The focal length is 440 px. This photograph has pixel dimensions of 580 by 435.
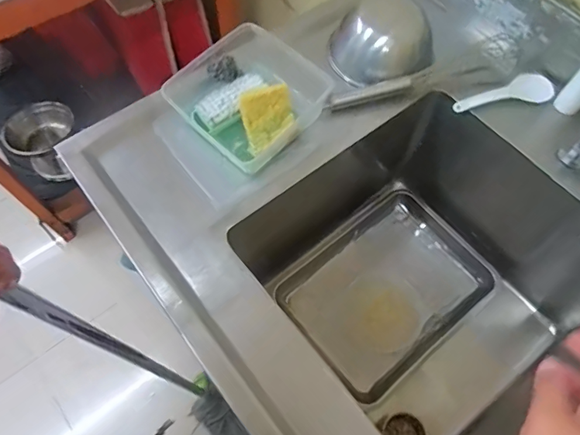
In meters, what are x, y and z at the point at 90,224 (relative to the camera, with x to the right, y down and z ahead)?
(-0.681, 0.025, 1.490)

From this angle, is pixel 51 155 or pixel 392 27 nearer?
pixel 392 27

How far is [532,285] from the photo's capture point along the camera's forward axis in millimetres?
857

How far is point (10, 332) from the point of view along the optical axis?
1.280 meters

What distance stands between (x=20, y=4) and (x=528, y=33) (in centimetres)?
94.1

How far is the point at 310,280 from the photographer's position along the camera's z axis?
88.9 cm

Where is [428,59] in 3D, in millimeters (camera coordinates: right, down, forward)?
(239, -272, 753)

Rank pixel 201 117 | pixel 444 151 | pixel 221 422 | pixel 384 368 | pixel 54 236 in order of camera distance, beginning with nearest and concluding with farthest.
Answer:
pixel 201 117
pixel 384 368
pixel 444 151
pixel 221 422
pixel 54 236

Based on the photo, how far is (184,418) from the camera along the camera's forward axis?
1245 mm

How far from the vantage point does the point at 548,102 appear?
0.730 m

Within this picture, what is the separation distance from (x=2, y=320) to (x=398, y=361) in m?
1.119

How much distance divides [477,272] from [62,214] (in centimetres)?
118.7

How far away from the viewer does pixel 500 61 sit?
2.441 feet

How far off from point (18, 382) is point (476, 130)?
141.5 centimetres

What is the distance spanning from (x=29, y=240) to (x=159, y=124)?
107.4 cm

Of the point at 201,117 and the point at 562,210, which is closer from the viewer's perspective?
the point at 201,117

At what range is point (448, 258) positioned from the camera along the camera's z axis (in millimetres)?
903

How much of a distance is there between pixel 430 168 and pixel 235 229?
0.514m

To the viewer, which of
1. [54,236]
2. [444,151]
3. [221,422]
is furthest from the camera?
[54,236]

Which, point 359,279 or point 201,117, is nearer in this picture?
point 201,117

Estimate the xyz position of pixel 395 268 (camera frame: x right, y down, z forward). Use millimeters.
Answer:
(214, 103, 887)

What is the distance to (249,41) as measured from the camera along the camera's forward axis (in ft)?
2.354

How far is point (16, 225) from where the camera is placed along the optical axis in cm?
148.3
